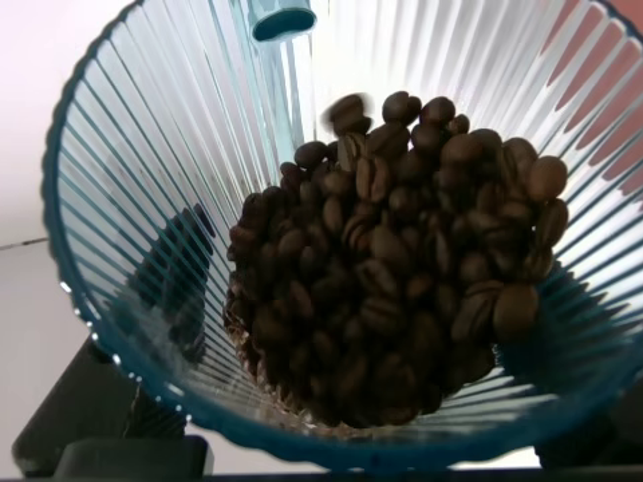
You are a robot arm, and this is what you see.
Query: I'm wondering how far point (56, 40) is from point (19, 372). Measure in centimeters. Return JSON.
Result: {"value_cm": 29.7}
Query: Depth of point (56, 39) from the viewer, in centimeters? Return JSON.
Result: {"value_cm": 31.0}
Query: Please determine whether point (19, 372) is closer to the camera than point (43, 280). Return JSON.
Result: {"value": true}
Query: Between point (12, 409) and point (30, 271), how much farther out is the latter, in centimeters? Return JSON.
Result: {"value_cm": 7.8}
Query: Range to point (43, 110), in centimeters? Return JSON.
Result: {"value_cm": 34.8}
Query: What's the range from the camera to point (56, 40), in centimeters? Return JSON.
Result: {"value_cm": 31.1}
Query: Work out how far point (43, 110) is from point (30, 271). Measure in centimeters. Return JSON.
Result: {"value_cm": 19.2}
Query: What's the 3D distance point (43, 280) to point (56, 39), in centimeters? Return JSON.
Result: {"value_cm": 25.9}
